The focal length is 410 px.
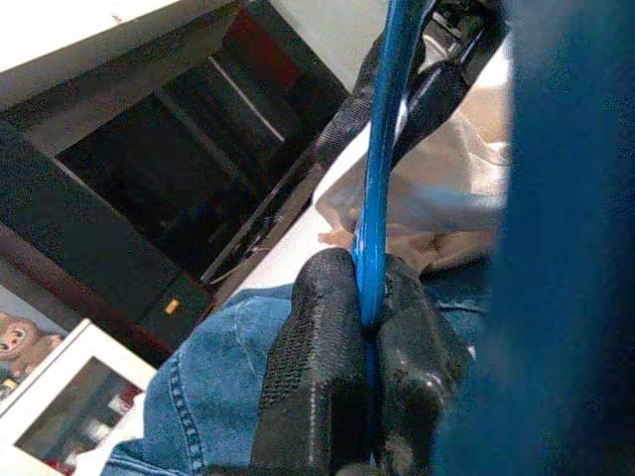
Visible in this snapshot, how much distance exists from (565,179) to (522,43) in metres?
0.019

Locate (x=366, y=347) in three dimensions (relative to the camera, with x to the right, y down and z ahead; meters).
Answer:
(0.008, 0.019, 0.072)

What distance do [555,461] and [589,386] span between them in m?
0.011

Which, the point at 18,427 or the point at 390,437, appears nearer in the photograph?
the point at 390,437

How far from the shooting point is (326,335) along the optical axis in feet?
0.206

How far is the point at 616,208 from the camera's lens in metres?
0.052

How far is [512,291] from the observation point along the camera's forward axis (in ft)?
0.200

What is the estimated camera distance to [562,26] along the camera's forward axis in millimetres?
51

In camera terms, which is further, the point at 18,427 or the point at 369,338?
the point at 18,427

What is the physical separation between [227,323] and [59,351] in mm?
1086

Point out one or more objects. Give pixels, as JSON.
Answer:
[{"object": "blue wire", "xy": [375, 198]}]

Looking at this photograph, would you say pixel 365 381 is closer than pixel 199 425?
Yes

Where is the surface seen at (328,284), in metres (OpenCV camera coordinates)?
(0.001, 0.008, 0.074)

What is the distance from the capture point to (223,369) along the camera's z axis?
0.782ft

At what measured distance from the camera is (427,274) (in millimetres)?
247

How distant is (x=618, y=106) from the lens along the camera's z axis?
0.049 metres

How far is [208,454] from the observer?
0.745 ft
